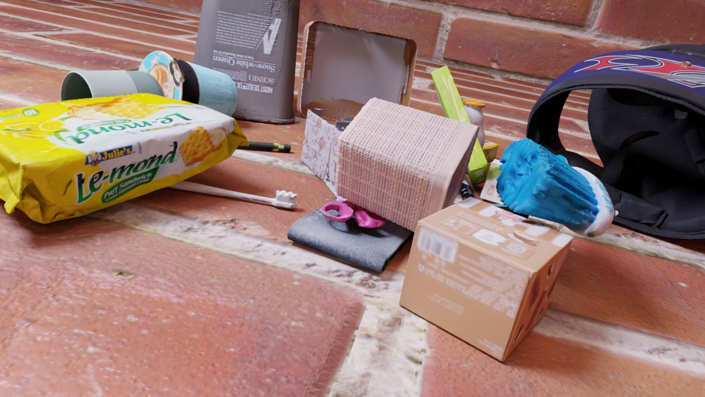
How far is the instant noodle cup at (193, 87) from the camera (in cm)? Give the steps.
Edges: (140, 65), (237, 100)
True size ≈ 15.6 cm
Apparent size = √((237 − 140)² + (100 − 65)²) = 103 px
Focal length ≈ 510 px
Distance = focal length × true size ÷ apparent size = 510 × 15.6 ÷ 103 = 77.2 cm
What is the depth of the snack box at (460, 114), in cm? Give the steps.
Edges: (439, 68), (482, 182)
True size ≈ 17.3 cm
Apparent size = √((482 − 439)² + (182 − 68)²) = 122 px
Distance = focal length × true size ÷ apparent size = 510 × 17.3 ÷ 122 = 72.3 cm
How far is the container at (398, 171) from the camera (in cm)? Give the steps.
Edges: (338, 139), (464, 176)
True size ≈ 12.6 cm
Apparent size = √((464 − 338)² + (176 − 139)²) = 131 px
Distance = focal length × true size ÷ apparent size = 510 × 12.6 ÷ 131 = 49.1 cm
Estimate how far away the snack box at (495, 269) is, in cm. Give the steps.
Edges: (411, 246), (550, 300)
True size ≈ 11.9 cm
Apparent size = √((550 − 411)² + (300 − 246)²) = 149 px
Distance = focal length × true size ÷ apparent size = 510 × 11.9 ÷ 149 = 40.7 cm
